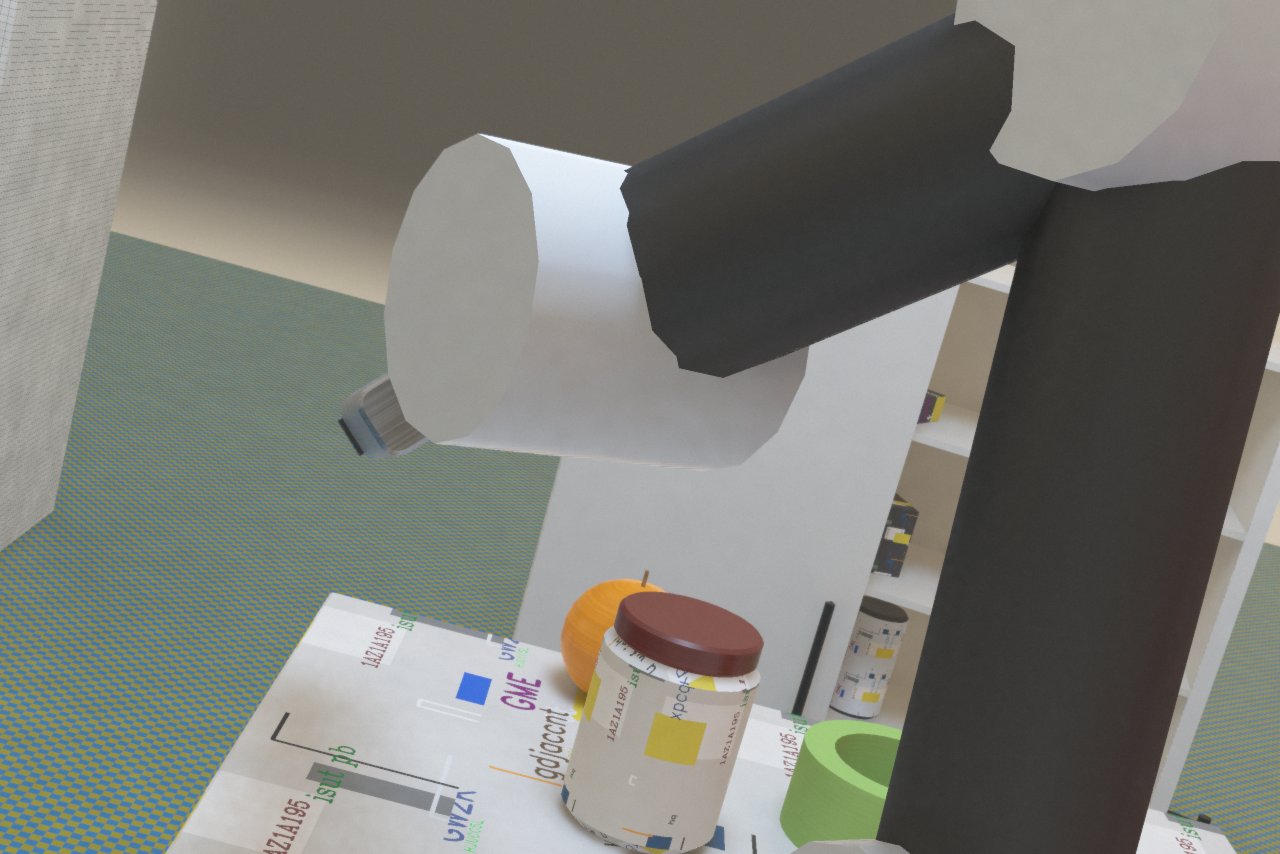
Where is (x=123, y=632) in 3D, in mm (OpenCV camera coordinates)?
(-726, 289, 2572)

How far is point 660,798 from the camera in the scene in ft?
2.926

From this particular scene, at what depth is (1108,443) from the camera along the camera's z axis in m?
0.471

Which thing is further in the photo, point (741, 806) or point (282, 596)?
point (282, 596)

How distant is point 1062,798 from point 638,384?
16.6cm

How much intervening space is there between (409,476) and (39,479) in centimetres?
99.2

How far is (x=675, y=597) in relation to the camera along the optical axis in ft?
3.088

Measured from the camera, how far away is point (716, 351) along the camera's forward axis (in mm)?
535

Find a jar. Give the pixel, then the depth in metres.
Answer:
[663,723], 0.883 metres

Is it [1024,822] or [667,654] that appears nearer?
[1024,822]

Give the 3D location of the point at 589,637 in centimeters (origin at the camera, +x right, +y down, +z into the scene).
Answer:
(-2.9, 12.1, 105.3)

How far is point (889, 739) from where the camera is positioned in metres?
1.014

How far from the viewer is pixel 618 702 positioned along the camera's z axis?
2.926ft

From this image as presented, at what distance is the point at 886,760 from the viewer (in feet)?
3.337

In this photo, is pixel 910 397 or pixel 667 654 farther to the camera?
pixel 910 397

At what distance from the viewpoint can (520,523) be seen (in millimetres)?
3597

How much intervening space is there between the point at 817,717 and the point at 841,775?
0.972 m

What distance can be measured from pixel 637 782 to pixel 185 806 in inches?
54.31
